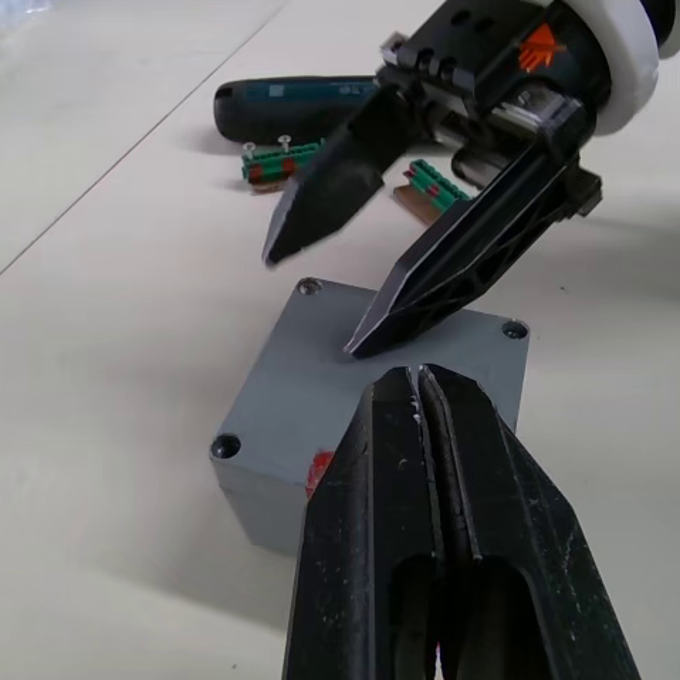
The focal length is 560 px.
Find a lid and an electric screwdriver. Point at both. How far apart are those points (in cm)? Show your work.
Lid: at (318, 372), depth: about 16.0 cm
Electric screwdriver: at (297, 104), depth: about 31.5 cm
Difference in the image plane: about 14.7 cm
Depth difference = 31.5 - 16.0 = 15.5 cm
Total distance = sqrt(difference in the image plane^2 + depth difference^2) = sqrt(14.7^2 + 15.5^2) = 21.4 cm
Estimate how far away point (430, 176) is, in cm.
29.6
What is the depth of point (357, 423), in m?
0.075
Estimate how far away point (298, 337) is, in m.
0.167
